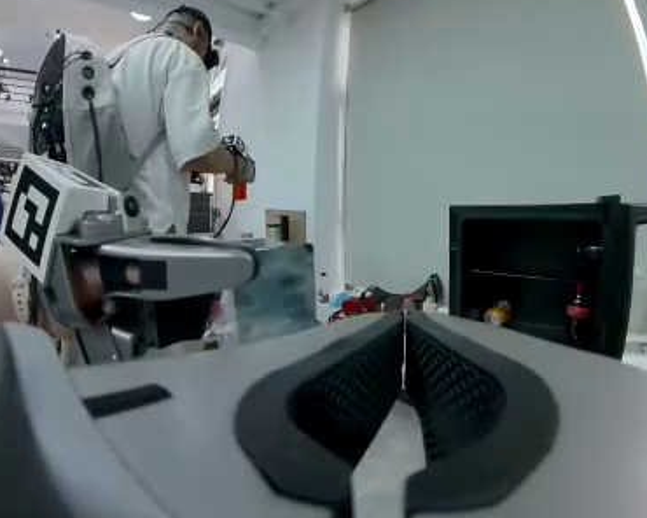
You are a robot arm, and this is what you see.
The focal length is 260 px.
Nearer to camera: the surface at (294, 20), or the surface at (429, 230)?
the surface at (429, 230)

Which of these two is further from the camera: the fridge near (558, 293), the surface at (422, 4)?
the surface at (422, 4)

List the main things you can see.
Person, gripper jaws, black-and-white marker, open dark cabinet, bottle, pale wall

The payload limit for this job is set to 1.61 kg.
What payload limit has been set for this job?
The payload limit is 1.61 kg.

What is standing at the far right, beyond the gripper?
It is a dark, box-like cabinet that looks like a small fridge, with its front open.

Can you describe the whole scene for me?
A gripper with dark, textured jaws fills the foreground of a bright room with pale walls. On the left, someone in a white top wears a bulky pack, near a second device carrying a black-and-white marker. An open dark cabinet with a couple of items inside is on the right, and a pile of mixed items lies near the middle.

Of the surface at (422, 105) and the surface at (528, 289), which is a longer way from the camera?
the surface at (422, 105)

